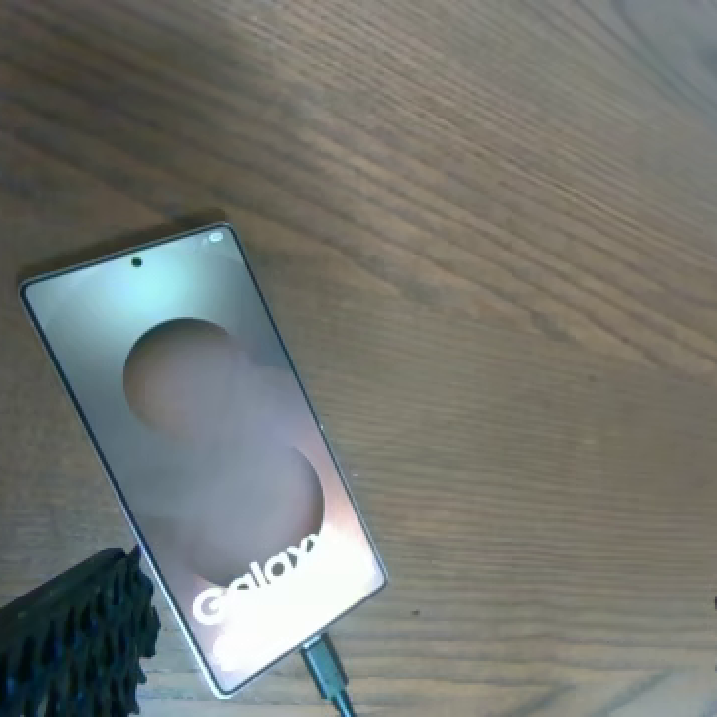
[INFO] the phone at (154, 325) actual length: 15.9 centimetres
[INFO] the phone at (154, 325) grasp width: 7.6 centimetres
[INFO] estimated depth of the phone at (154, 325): 23.4 centimetres
